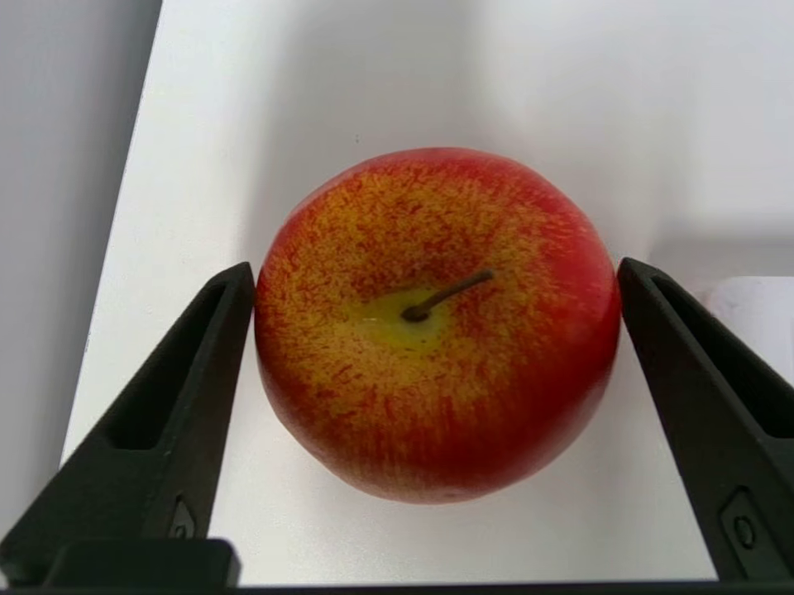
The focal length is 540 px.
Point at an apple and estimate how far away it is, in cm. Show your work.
Position in the image: (416, 312)
Edges: (255, 325), (619, 325)
Size in the image = 619 - 255 = 364 px
True size ≈ 7.3 cm
Depth = focal length * true size / size in the image = 540 * 7.3 / 364 = 10.8 cm
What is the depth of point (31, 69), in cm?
17.4
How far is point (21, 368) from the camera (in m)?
0.171
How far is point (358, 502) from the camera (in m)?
0.166
